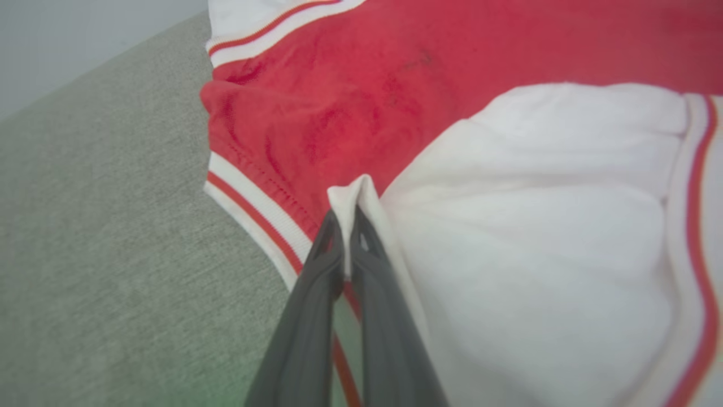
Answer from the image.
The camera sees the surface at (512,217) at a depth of 0.094 m.
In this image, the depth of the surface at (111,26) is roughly 0.295 m.
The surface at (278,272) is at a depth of 0.095 m.
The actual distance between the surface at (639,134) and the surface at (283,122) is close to 0.137 m.
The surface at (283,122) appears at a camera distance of 0.112 m.
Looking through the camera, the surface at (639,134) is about 0.098 m away.
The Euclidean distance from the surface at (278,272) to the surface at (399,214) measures 0.047 m.
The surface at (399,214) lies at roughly 0.099 m from the camera.
